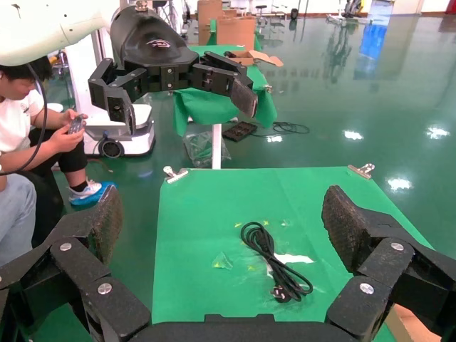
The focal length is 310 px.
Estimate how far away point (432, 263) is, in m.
0.093
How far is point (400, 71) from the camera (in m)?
3.779
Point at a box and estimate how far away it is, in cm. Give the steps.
Position in the image: (235, 28)
Edge pixels: (217, 33), (254, 33)
Size in pixels = 254 - 217 = 37 px
Physical size ≈ 30.3 cm
Depth = focal length × physical size / size in pixels = 310 × 30.3 / 37 = 253.9 cm
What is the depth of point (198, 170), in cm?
91.1
